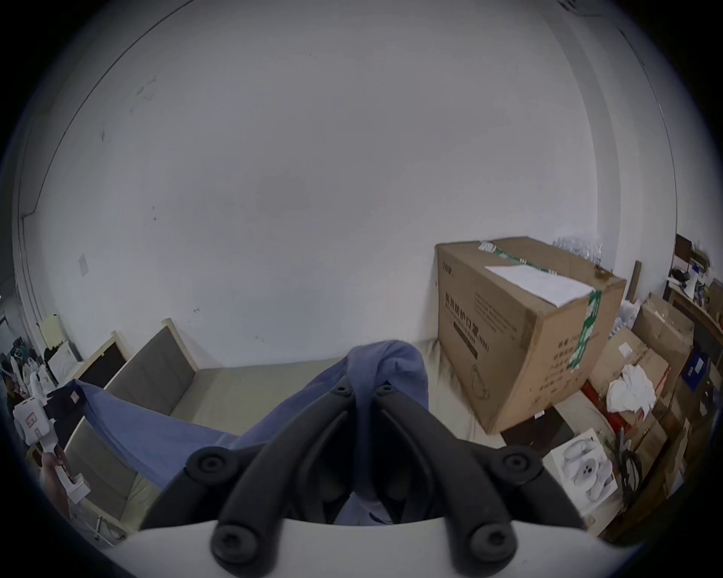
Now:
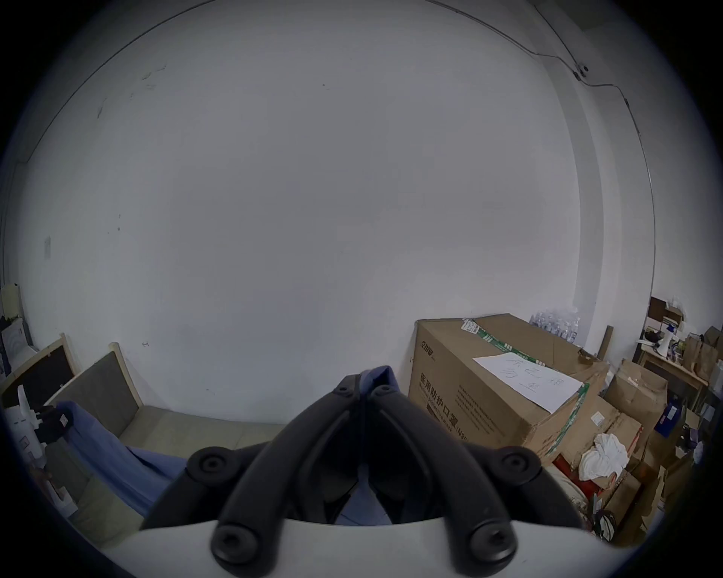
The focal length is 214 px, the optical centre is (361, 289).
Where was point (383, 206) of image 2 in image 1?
[387, 146]
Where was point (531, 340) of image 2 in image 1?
[545, 256]
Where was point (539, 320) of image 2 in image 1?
[561, 244]
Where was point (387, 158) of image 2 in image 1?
[383, 106]
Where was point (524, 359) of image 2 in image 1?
[537, 269]
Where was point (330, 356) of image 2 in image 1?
[361, 285]
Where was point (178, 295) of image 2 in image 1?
[221, 257]
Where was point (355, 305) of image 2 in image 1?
[377, 235]
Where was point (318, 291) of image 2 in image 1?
[342, 228]
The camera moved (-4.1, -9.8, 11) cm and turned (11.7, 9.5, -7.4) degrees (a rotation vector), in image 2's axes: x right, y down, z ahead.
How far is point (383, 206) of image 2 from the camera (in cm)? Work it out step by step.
Match in image 1: (387, 146)
Lens distortion: too large to triangulate
Estimated depth ≈ 71.3 cm
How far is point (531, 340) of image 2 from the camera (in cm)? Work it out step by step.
Match in image 1: (545, 256)
Lens distortion: too large to triangulate
Estimated depth ≈ 63.3 cm
